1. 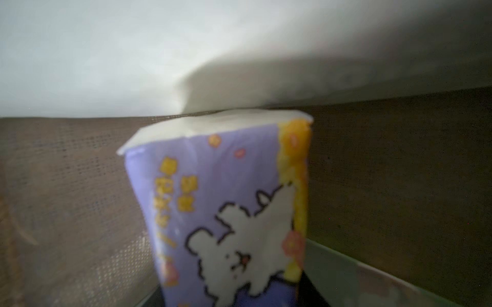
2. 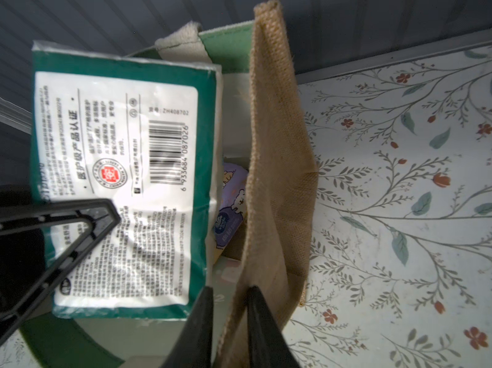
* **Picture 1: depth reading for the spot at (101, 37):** 41 mm
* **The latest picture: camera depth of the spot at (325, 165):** 312 mm
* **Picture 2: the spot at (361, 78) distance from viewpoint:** 332 mm
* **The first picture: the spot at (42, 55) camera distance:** 44 mm
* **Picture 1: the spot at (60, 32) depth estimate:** 40 mm
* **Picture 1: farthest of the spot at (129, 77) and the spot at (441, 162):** The spot at (441, 162)
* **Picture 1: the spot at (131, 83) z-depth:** 55 mm
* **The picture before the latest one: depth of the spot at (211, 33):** 42 mm
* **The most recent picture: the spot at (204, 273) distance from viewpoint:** 125 mm
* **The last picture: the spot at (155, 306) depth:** 121 mm
